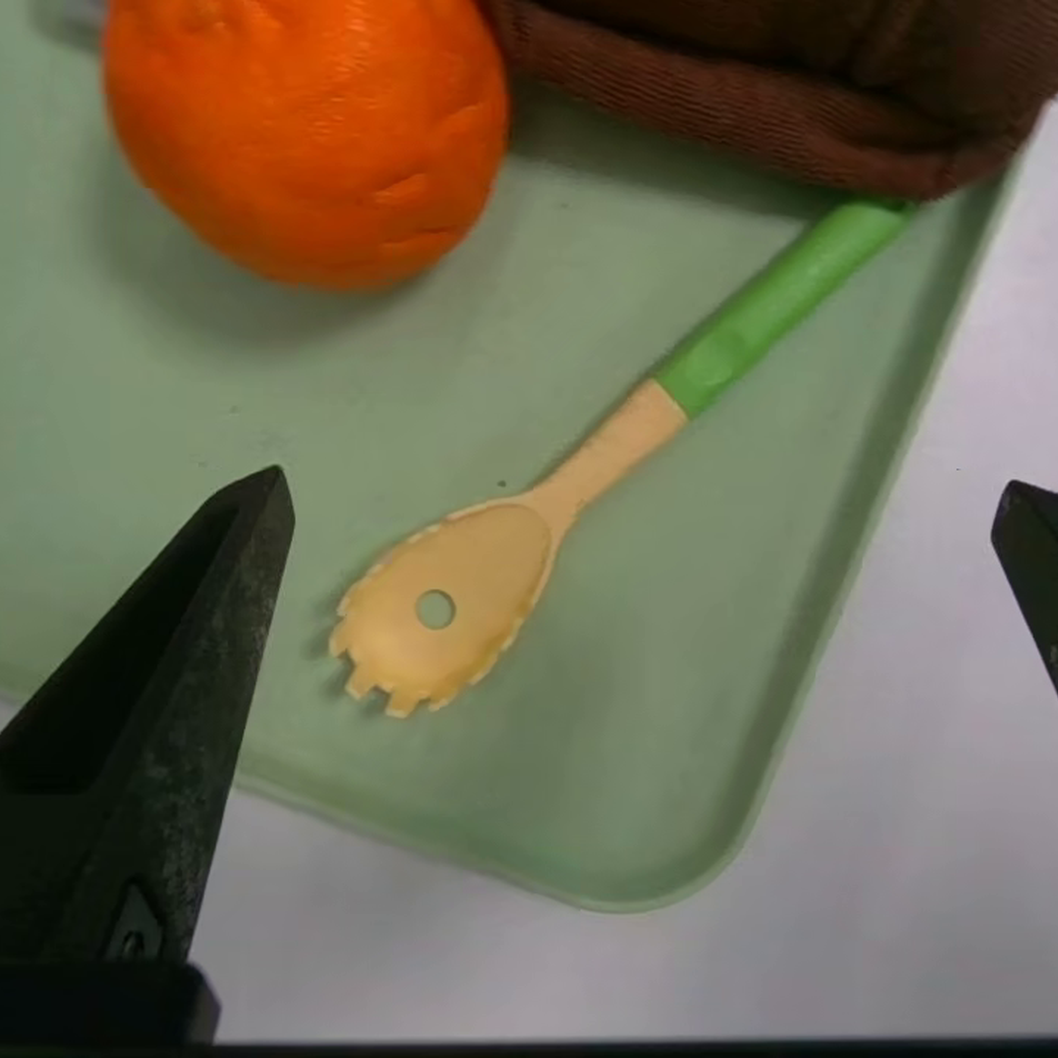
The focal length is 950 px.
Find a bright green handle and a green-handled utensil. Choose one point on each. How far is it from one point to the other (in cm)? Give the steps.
Bright green handle: at (857, 229), depth ≈ 21.9 cm
Green-handled utensil: at (472, 563), depth ≈ 22.4 cm
Difference in the image plane ≈ 11.9 cm
Depth difference = 22.4 - 21.9 = 0.5 cm
Total distance = √(difference in the image plane² + depth difference²) = √(11.9² + 0.5²) = 11.9 cm
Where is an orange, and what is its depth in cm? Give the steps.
Location: (309, 112)
Edges: (121, 144), (504, 144)
Size in pixels = 504 - 121 = 383 px
Actual size ≈ 7.0 cm
Depth = focal length × actual size / size in pixels = 950 × 7.0 / 383 = 17.4 cm
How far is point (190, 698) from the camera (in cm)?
8.8
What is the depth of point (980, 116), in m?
0.199
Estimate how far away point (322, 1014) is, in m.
0.244
